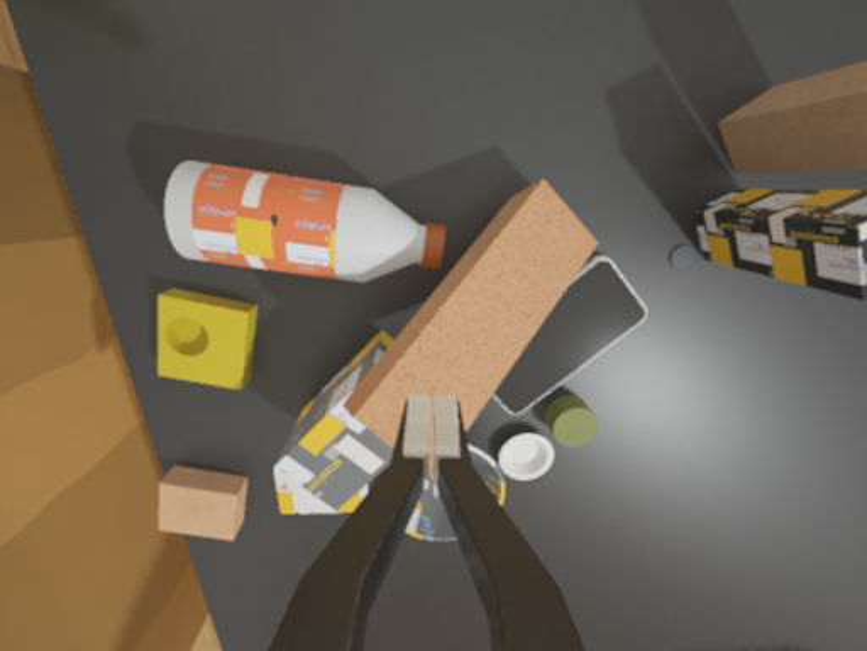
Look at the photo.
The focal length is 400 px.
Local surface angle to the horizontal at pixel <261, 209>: 21°
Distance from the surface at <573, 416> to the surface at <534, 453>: 6.0 cm
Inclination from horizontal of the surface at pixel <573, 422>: 0°
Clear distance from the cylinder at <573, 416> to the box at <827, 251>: 15.1 cm
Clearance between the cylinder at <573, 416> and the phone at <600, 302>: 1.4 cm
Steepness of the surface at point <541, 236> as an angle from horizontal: 28°
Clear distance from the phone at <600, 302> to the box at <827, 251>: 5.8 cm
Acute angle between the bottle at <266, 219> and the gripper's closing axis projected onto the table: 7°
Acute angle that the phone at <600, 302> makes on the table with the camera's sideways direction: 42°
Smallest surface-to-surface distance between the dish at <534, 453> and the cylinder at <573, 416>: 0.8 cm
